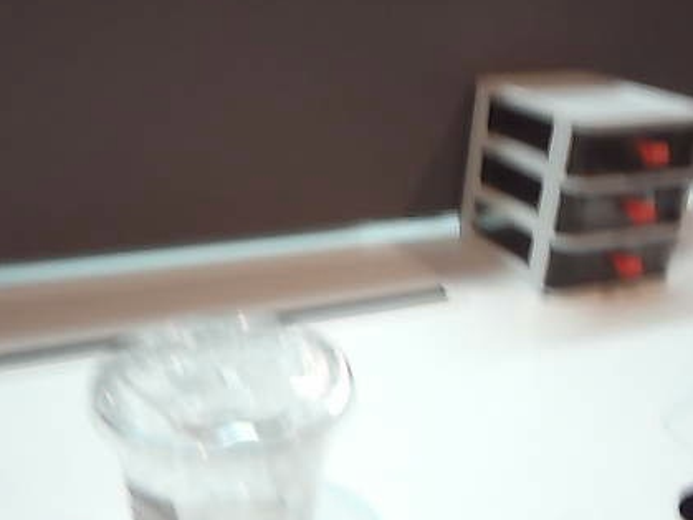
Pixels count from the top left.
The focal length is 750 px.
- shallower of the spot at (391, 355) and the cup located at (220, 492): cup located at (220, 492)
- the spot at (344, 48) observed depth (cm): 64
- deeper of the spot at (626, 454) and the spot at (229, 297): spot at (229, 297)
